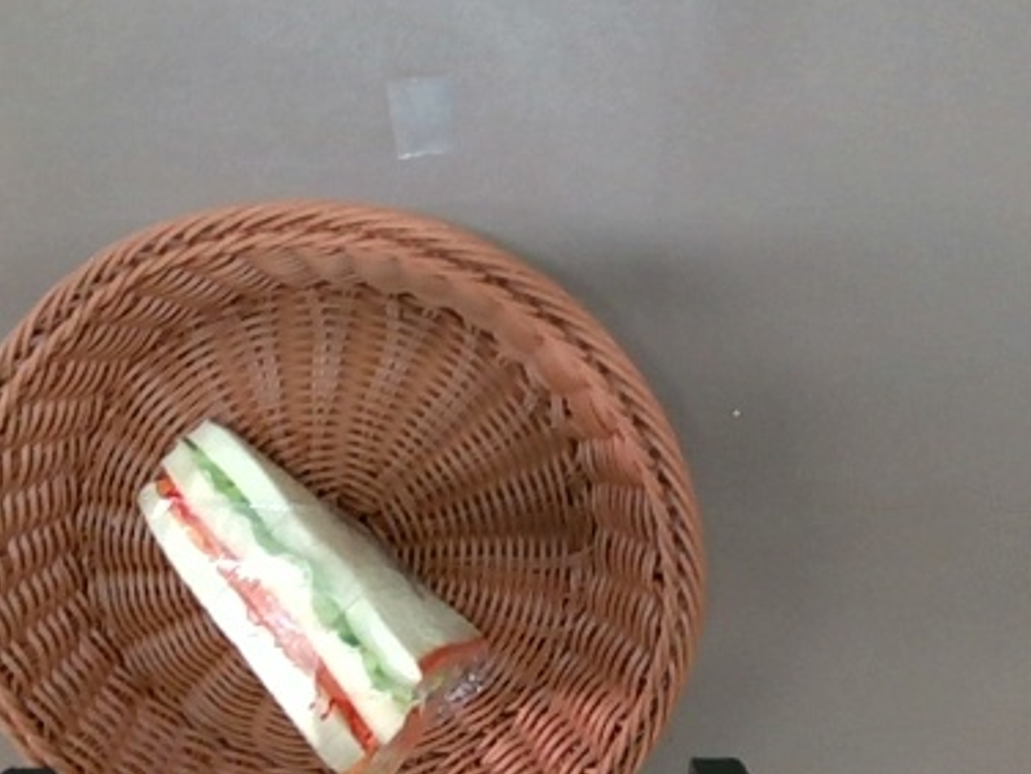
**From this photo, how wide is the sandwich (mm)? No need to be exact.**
about 64 mm

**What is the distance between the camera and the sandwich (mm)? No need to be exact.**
about 369 mm

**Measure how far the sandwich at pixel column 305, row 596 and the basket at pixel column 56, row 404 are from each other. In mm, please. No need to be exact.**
about 134 mm

